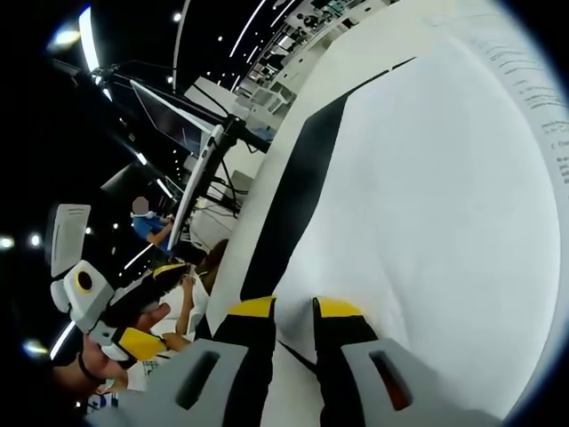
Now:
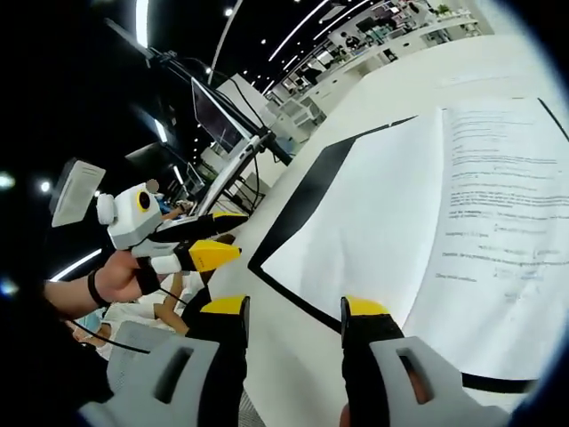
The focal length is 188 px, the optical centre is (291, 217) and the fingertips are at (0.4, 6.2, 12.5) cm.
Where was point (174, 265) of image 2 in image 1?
[118, 355]
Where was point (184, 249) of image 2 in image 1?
[116, 340]
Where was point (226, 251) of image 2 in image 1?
[153, 343]
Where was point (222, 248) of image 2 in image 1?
[149, 340]
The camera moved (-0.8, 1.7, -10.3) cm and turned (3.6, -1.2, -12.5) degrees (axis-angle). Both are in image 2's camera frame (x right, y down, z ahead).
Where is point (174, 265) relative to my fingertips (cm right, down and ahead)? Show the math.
Same point in image 1: (118, 355)
Lens distortion: too large to triangulate
Depth ≈ 14.8 cm
Right of the camera ≈ -11.0 cm
Down from the camera ≈ 4.5 cm
From the fingertips = (right, down, depth) - fingertips = (-11.0, 4.5, 14.8) - (0.4, 6.2, 12.5) = (-11.4, -1.7, 2.3) cm
Is that point where the fingertips would close? no
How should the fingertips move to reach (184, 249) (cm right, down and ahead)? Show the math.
Same point in image 1: (116, 340)
Lens distortion: too large to triangulate
Depth ≈ 15.0 cm
Right of the camera ≈ -9.8 cm
Down from the camera ≈ 2.9 cm
From the fingertips = (right, down, depth) - fingertips = (-9.8, 2.9, 15.0) - (0.4, 6.2, 12.5) = (-10.2, -3.3, 2.5) cm
Is that point where the fingertips would close? no
